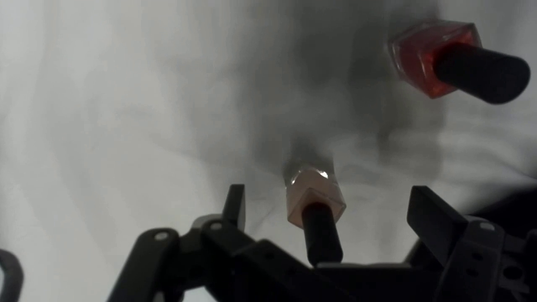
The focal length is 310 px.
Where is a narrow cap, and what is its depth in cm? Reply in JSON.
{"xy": [322, 235], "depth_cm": 15.6}
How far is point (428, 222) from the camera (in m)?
0.140
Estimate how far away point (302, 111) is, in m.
0.197
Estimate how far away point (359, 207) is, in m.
0.225
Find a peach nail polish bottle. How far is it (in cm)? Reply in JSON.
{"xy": [313, 198], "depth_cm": 18.0}
